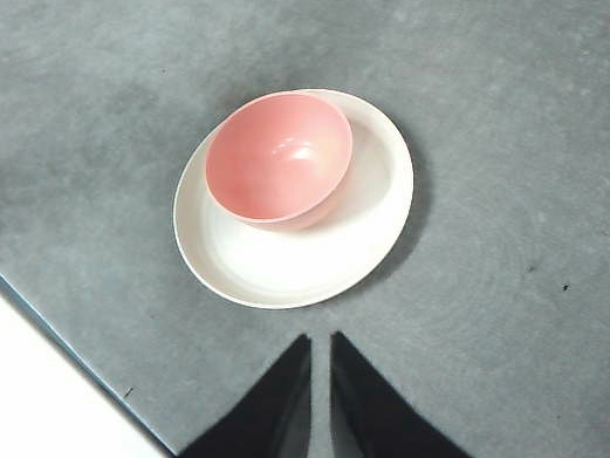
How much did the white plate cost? Can't tell from the photo
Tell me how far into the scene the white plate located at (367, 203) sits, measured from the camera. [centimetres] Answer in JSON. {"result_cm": 42.4}
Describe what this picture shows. A pink bowl sits tilted on a white plate on a grey surface, with the dark tips of a gripper at the bottom edge.
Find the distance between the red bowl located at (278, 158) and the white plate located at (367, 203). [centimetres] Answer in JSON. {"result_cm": 9.0}
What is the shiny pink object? A bowl
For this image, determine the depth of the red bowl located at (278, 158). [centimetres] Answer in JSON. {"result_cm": 45.6}
